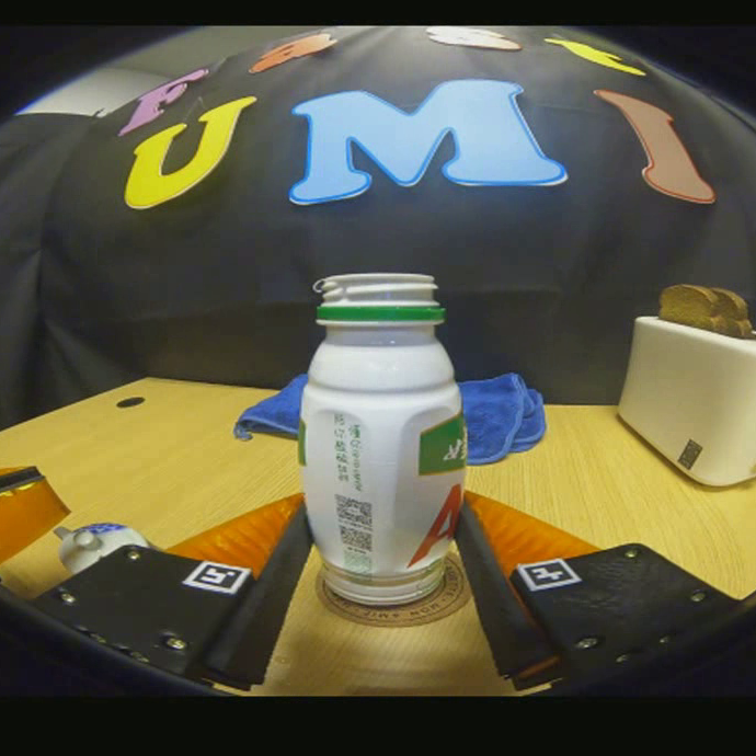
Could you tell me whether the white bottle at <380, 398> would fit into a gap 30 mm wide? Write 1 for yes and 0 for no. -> 0
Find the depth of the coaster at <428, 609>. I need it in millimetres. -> 142
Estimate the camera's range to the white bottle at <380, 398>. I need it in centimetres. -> 9.9
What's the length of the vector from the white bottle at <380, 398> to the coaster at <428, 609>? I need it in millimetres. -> 125
